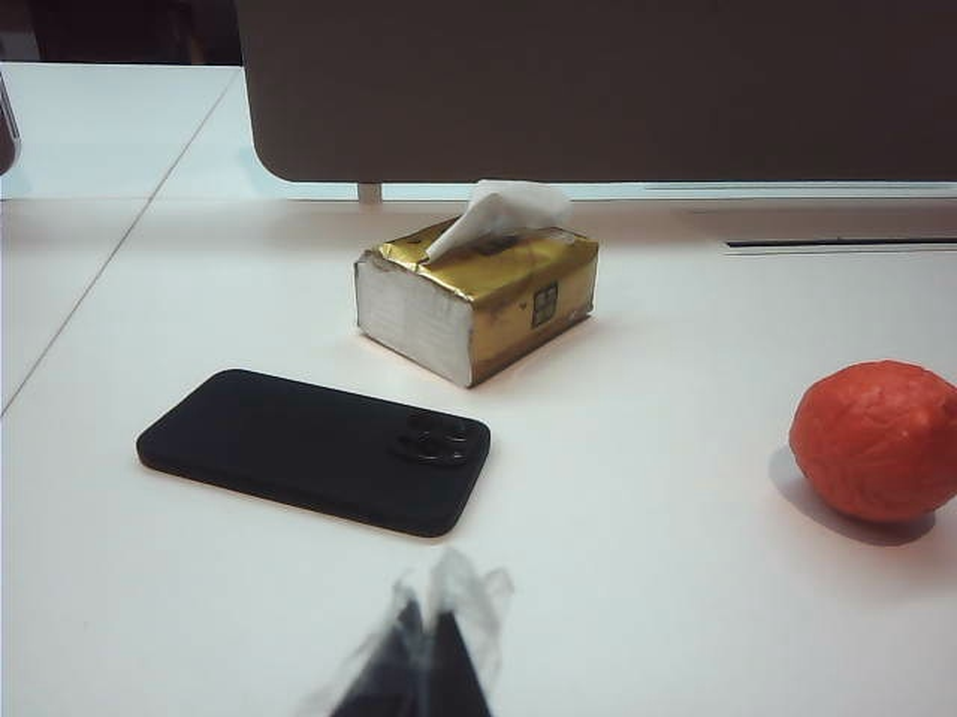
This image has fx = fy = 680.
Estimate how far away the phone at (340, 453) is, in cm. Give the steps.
Real size ≈ 16.2 cm
Endpoints: (165, 415), (473, 483)
Size in the image = √((473 - 165)² + (483 - 415)²) = 315 px
Distance from the camera = focal length · real size / size in the image = 680 · 16.2 / 315 = 35.0 cm
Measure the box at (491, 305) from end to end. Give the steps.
Real size ≈ 15.7 cm
Endpoints: (357, 294), (586, 313)
Size in the image = √((586 - 357)² + (313 - 294)²) = 230 px
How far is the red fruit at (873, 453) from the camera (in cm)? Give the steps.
Real size ≈ 6.9 cm
Endpoints: (873, 363), (873, 520)
Size in the image = 520 - 363 = 157 px
Distance from the camera = focal length · real size / size in the image = 680 · 6.9 / 157 = 29.9 cm
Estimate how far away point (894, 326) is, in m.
0.499
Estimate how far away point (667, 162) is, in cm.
69.0
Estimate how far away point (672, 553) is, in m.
0.298
